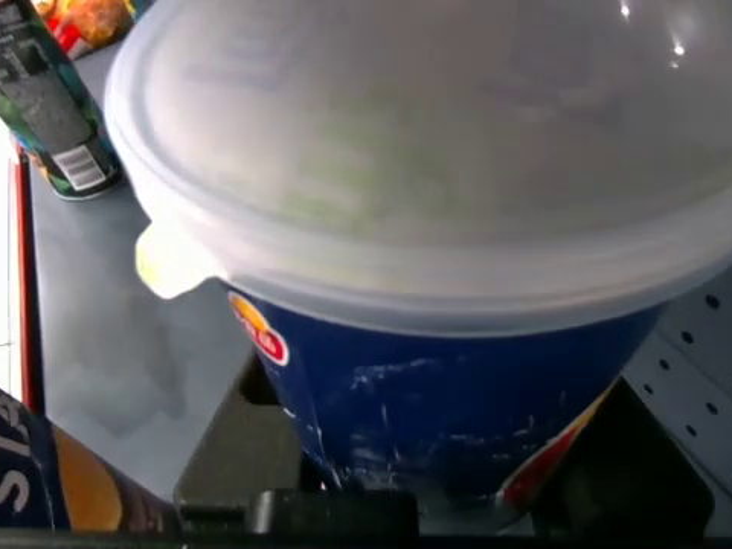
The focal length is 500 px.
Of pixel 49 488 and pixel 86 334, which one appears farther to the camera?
pixel 86 334

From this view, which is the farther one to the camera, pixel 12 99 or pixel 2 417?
pixel 12 99

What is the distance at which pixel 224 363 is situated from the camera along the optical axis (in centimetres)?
29.9

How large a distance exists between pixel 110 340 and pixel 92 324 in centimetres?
2.2

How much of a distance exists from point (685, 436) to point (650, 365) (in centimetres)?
3.6

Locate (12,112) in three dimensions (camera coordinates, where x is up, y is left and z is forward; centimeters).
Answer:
(11.5, 24.9, 35.6)

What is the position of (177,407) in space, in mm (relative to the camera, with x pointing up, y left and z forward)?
(-75, 105, 284)

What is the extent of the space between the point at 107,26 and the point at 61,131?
0.30 metres

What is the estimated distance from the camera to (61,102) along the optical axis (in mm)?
367

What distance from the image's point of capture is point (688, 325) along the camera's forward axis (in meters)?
0.20

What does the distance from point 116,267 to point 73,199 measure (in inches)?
4.03

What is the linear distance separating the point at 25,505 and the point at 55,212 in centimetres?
33.6

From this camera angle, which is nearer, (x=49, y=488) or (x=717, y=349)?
(x=49, y=488)

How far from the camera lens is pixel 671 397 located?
22.5cm

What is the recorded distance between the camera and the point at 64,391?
0.30 m

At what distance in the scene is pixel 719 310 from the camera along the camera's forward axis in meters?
0.19

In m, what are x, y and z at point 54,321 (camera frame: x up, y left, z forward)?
(-0.031, 0.207, 0.336)

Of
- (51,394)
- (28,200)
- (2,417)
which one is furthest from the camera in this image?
(28,200)

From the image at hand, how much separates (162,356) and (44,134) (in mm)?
203

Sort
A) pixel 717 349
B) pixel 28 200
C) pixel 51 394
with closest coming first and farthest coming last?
1. pixel 717 349
2. pixel 51 394
3. pixel 28 200

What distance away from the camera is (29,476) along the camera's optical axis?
14.8 centimetres

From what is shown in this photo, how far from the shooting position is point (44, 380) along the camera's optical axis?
30.6 cm

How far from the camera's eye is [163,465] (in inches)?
10.30
